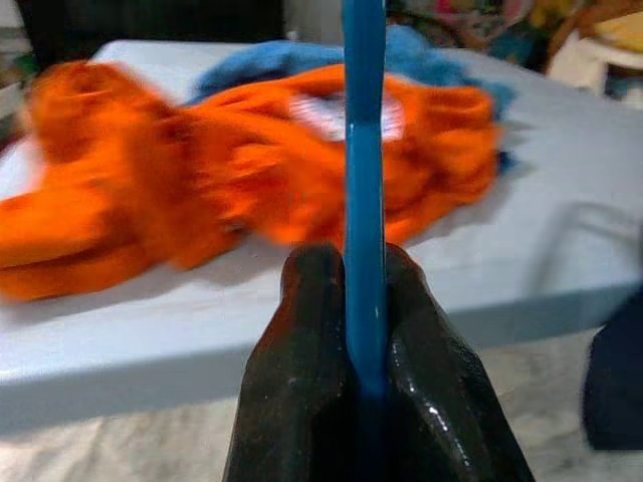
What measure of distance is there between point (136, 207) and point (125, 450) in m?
0.90

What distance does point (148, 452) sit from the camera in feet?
2.91

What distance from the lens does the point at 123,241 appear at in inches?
8.37

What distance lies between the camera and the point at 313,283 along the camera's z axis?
7.6 cm

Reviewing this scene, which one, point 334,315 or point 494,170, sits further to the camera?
point 494,170

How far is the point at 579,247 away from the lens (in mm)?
275

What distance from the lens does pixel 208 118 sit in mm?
259

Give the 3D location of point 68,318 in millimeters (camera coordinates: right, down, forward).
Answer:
(-121, 37, 192)

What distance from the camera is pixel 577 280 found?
247 millimetres

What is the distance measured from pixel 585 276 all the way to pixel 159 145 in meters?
0.26

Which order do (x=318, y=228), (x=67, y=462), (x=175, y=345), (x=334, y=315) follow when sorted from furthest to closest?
(x=67, y=462) → (x=318, y=228) → (x=175, y=345) → (x=334, y=315)

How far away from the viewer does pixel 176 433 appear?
36.44 inches

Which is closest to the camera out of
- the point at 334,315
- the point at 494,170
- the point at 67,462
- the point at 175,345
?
the point at 334,315

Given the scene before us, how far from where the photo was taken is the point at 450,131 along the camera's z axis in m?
0.34

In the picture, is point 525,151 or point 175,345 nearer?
point 175,345

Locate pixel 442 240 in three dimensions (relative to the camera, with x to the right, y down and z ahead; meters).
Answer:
(0.074, 0.000, 0.264)

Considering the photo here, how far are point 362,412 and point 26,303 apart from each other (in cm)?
20.1

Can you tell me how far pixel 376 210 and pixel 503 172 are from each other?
31.5 cm

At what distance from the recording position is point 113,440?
0.91m

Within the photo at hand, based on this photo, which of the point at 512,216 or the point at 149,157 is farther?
the point at 512,216

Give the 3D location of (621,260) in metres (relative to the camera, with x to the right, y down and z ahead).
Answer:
(0.191, 0.013, 0.267)

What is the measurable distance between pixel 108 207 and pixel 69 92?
78 millimetres

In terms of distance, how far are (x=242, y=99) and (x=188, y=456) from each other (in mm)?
850
